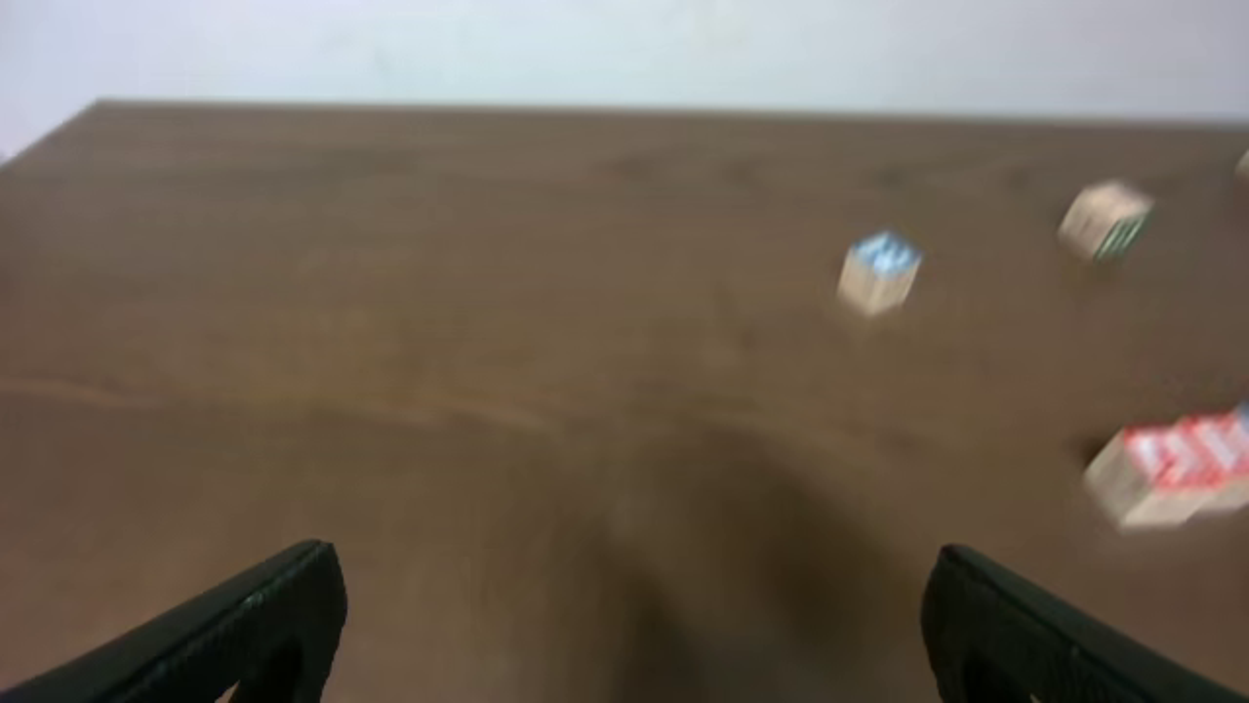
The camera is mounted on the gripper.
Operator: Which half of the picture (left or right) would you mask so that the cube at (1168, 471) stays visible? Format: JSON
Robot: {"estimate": "left"}
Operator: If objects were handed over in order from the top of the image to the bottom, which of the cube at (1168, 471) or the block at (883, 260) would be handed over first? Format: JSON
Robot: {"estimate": "the block"}
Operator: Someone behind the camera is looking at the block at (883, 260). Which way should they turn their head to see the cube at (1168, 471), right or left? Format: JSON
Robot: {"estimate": "right"}
